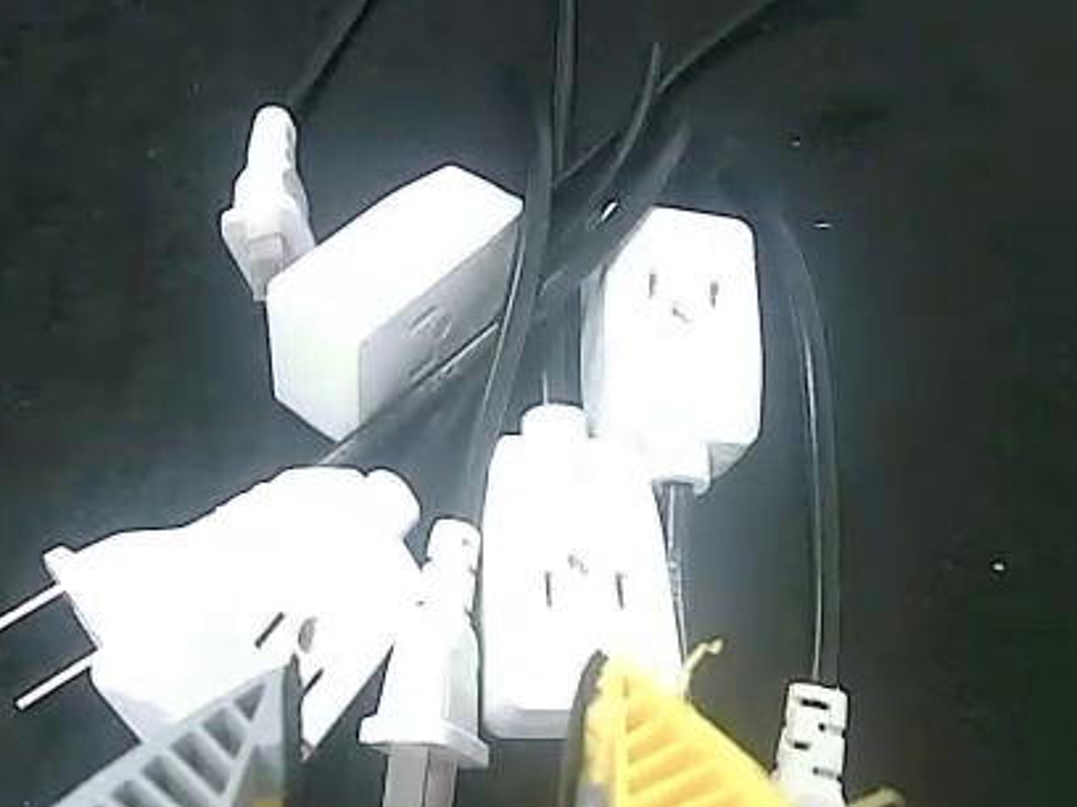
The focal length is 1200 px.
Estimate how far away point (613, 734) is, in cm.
12.8
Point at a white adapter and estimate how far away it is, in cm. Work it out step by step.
Pixel: (407, 278)
Edge pixels: (276, 383), (514, 195)
Span in the image = √((514 − 276)² + (383 − 195)²) = 303 px
Real span ≈ 5.5 cm
Depth = focal length × real span / span in the image = 1200 × 5.5 / 303 = 21.8 cm
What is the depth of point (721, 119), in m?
0.28
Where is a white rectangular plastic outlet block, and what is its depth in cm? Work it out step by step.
Pixel: (671, 330)
Edge pixels: (584, 348), (761, 348)
Span in the image = 761 − 584 = 177 px
Real span ≈ 3.3 cm
Depth = focal length × real span / span in the image = 1200 × 3.3 / 177 = 22.4 cm
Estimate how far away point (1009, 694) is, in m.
0.22
